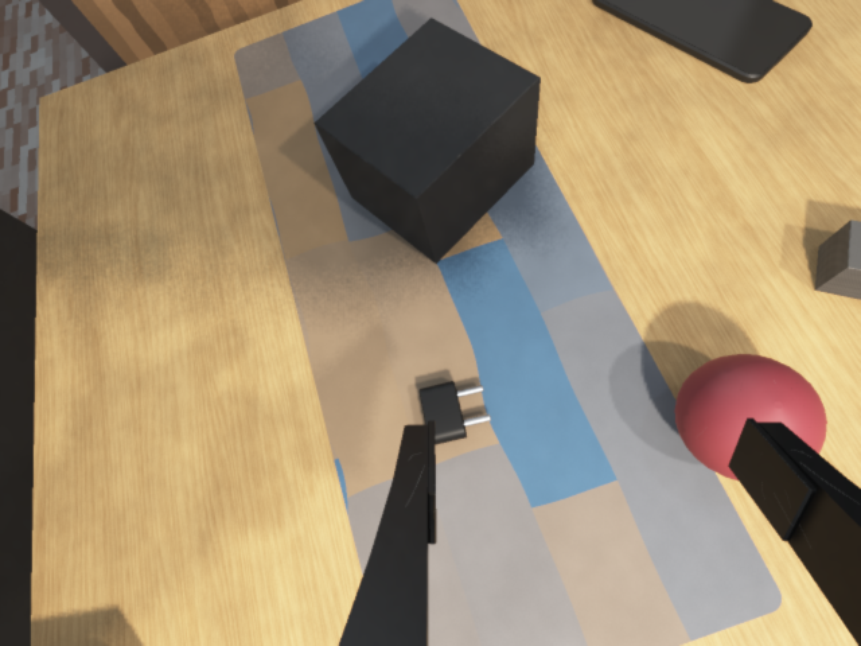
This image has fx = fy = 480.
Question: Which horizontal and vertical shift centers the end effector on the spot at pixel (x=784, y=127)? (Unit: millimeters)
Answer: 219 mm to the right, 37 mm up

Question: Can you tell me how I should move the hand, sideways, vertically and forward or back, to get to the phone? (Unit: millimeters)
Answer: 190 mm to the right, 100 mm up, 352 mm forward

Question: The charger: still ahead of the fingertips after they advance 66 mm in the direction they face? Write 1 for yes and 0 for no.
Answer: 1

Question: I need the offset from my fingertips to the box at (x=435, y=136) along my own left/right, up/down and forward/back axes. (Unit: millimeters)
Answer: 34 mm to the left, 40 mm up, 218 mm forward

